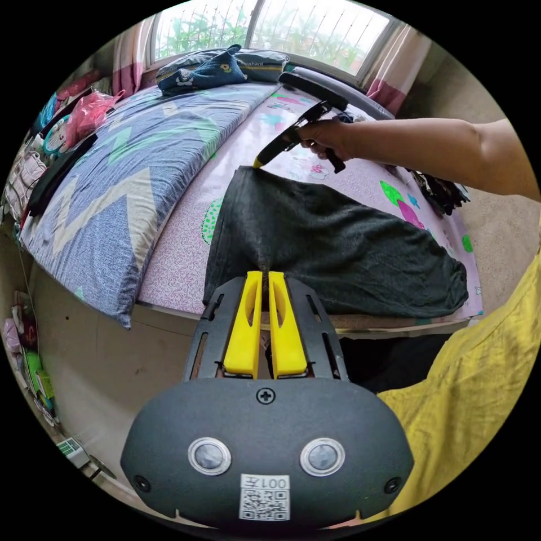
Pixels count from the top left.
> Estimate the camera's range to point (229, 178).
37.8 centimeters
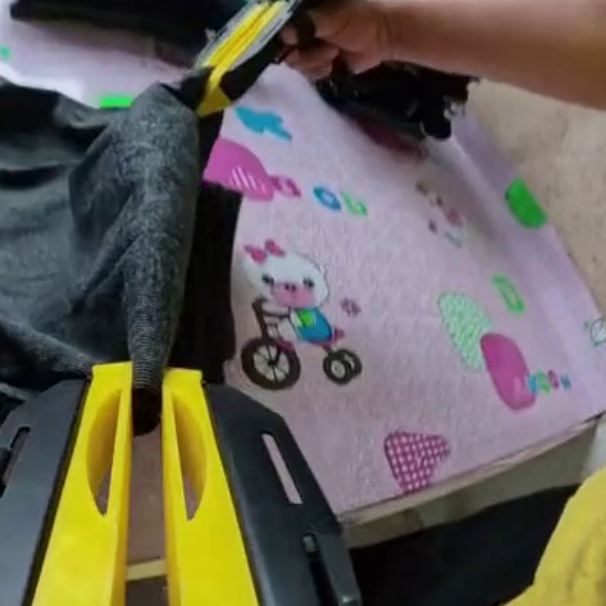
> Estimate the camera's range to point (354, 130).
88.5 centimeters
